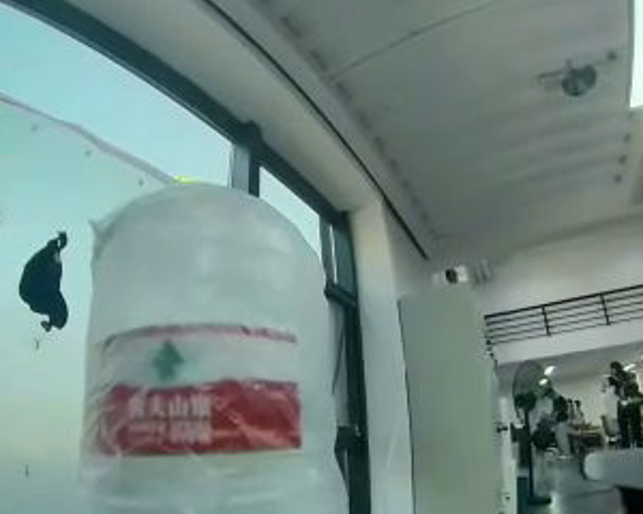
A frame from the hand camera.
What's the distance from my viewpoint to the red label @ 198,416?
~200mm

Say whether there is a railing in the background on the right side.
Yes, there is a railing.

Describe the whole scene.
The view is tilted upward inside a bright room with a white ceiling and large dark-framed windows on the left. A big plastic-wrapped water bottle with a red and white label stands in front of the windows. On the right, a tall pale panel or cabinet, a standing fan, a railing and some people are visible in the background.

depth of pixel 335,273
~2185mm

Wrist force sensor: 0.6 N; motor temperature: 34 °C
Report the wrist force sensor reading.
0.6 N

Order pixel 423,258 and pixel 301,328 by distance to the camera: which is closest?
Pixel 301,328

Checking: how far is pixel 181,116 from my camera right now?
~1461mm

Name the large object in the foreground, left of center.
A large plastic-wrapped water jug

